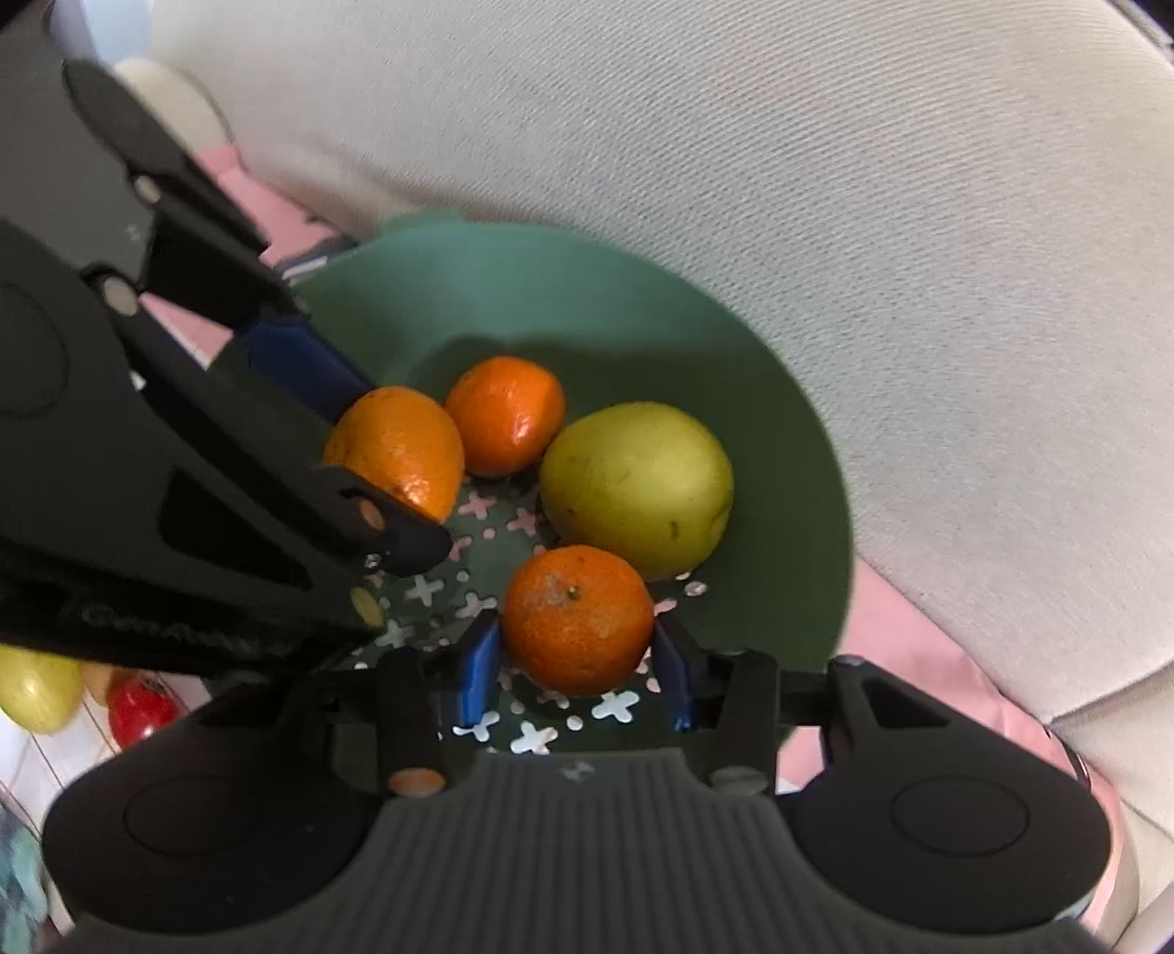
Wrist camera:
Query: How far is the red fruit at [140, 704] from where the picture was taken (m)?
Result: roughly 0.142 metres
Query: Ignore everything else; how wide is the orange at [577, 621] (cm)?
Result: roughly 3.6 centimetres
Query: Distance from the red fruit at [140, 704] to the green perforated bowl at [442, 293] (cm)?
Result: roughly 19.3 centimetres
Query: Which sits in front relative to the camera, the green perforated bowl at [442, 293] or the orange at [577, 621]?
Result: the orange
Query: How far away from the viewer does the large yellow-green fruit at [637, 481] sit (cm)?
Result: roughly 16.2 centimetres
